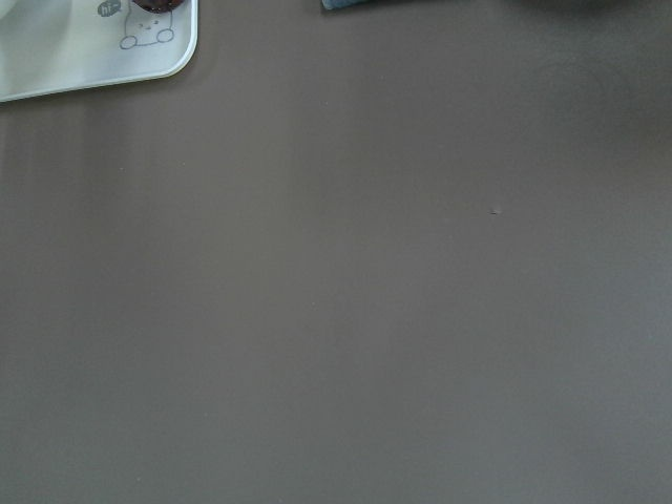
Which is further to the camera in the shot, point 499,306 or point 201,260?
point 201,260

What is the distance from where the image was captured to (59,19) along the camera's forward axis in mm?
479

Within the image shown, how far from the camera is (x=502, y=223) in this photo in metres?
0.344

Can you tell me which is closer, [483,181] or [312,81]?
[483,181]

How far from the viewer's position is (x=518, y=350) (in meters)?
0.337

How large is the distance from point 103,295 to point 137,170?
119 mm

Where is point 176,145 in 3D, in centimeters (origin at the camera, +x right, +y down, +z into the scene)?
(-14.2, -9.3, 43.1)

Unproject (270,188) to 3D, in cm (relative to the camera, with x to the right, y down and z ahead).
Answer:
(-5.5, -5.1, 40.1)

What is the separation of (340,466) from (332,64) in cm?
31.5

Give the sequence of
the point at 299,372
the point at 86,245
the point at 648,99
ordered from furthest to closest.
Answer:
the point at 86,245, the point at 299,372, the point at 648,99

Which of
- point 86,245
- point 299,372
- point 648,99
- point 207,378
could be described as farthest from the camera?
point 86,245

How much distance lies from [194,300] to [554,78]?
0.329m

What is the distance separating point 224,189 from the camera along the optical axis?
1.358 ft

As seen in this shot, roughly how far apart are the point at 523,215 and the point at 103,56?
0.404 metres

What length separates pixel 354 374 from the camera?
0.373m

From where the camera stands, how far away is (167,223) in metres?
0.430

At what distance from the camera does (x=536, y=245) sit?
336 mm

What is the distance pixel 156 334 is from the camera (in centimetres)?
42.9

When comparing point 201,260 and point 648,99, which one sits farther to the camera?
point 201,260

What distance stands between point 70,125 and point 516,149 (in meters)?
0.408

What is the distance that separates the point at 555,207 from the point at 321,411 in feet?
0.752

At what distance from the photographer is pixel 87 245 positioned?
45.6cm

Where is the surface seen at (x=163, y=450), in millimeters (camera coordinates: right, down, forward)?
(-151, 174, 421)
